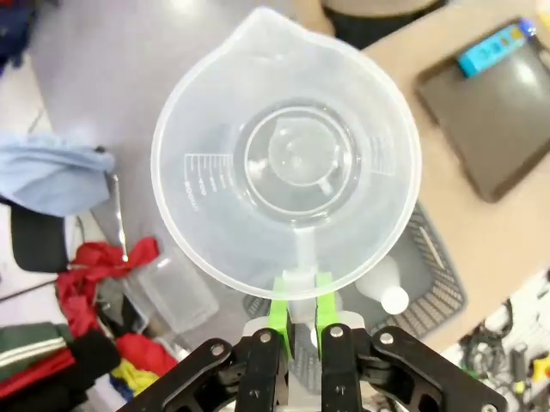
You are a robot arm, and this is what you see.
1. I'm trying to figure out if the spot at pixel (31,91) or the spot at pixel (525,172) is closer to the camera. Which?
spot at pixel (525,172)
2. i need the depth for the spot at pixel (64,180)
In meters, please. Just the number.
1.10
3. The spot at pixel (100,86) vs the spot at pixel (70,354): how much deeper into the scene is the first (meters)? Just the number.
0.61
